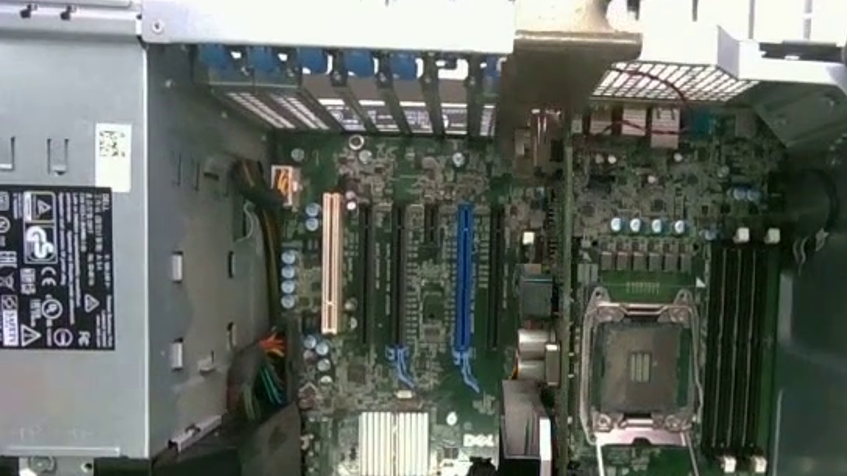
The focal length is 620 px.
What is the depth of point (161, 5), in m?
0.229
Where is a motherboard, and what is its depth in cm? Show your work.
Position in the image: (425, 253)
Edges: (301, 336), (773, 323)
Apparent size = √((773 − 301)² + (336 − 323)²) = 472 px
True size ≈ 30.5 cm
Depth = focal length × true size ÷ apparent size = 620 × 30.5 ÷ 472 = 40.1 cm
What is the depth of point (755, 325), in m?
0.401
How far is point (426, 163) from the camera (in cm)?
38.6
